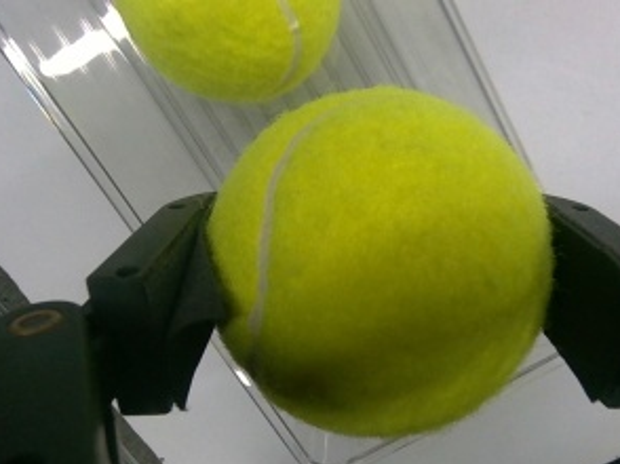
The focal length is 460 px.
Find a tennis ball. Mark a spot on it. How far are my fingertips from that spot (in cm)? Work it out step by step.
Where the fingertips would meet: pixel (372, 233), depth ≈ 10.8 cm
Tennis ball: pixel (235, 49), depth ≈ 12.4 cm
Ahead = object depth − fingertip depth = 12.4 − 10.8 = 1.6 cm
Right of the fingertips ≈ -3.6 cm
Down from the fingertips ≈ -5.1 cm
Distance = √(ahead² + right² + down²) = √(1.6² + (-3.6)² + (-5.1)²) = 6.4 cm
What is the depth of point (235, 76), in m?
0.130
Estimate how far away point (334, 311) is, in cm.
7.4
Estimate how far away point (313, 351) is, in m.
0.077
